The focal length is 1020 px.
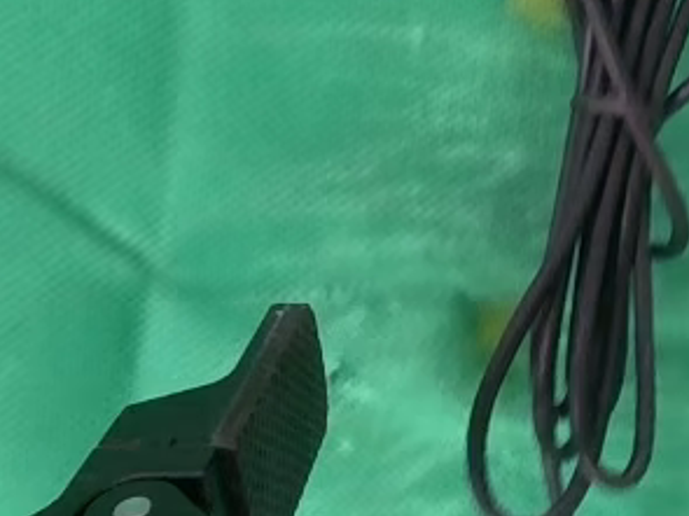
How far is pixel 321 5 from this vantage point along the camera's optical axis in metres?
0.158

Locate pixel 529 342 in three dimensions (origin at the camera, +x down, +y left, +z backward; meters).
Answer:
(0.014, -0.031, -0.167)

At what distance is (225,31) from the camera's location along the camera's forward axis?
6.21 inches

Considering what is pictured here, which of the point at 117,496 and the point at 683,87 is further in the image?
the point at 683,87

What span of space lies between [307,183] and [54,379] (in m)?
0.048

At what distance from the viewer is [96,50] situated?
157 mm

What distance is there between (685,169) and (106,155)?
0.091 m

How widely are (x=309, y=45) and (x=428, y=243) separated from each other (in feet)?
0.117

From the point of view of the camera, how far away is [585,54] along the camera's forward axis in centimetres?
15.3

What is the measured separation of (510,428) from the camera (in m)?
0.172

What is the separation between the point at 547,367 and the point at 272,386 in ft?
0.180

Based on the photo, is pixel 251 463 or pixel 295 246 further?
pixel 295 246

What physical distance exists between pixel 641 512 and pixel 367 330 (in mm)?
61

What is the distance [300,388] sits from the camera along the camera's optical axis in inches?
5.46

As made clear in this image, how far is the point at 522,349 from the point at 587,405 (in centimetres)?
1.4

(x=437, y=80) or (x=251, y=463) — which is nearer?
(x=251, y=463)

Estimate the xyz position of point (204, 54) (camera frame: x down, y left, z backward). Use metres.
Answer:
(-0.030, 0.020, -0.158)

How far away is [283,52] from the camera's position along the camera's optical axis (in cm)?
15.9

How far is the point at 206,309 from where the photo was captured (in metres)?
0.166

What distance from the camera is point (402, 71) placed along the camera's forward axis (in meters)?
0.160

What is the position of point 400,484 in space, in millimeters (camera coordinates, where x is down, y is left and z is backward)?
(38, -10, -174)
